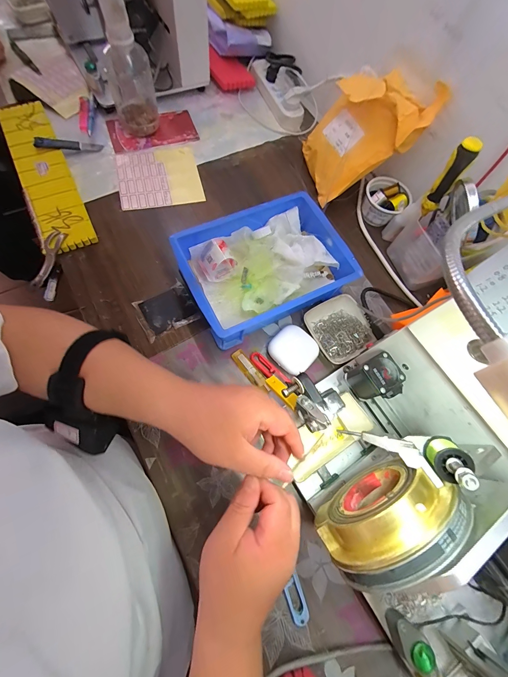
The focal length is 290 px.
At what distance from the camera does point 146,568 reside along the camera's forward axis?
0.306 metres

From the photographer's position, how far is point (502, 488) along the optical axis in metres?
0.229

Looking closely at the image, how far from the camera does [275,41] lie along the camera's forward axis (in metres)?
0.706

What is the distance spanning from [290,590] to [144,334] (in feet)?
1.264

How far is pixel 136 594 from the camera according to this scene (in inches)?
11.31

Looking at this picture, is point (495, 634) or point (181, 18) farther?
point (181, 18)

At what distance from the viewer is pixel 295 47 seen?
723mm

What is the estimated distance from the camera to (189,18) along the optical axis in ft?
1.578

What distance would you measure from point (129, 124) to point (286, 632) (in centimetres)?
83.7

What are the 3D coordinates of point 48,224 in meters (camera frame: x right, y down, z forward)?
(-0.344, -0.192, 0.477)

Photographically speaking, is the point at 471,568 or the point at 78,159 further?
the point at 78,159

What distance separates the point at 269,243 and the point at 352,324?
185mm

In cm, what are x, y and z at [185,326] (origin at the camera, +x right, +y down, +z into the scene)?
(-10.7, -2.0, 44.8)

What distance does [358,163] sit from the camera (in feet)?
1.687

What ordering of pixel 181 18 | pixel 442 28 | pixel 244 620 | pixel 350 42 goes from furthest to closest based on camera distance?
pixel 350 42 → pixel 181 18 → pixel 442 28 → pixel 244 620

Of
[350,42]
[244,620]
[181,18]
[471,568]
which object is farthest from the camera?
[350,42]

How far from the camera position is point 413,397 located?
0.368 m

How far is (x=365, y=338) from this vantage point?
1.492 feet

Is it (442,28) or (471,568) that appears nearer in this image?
(471,568)

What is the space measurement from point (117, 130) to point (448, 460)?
764 millimetres

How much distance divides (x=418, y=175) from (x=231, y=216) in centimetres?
35.5

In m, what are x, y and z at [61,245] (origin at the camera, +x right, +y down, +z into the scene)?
(-0.315, -0.152, 0.464)

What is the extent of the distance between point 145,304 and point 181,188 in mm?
255
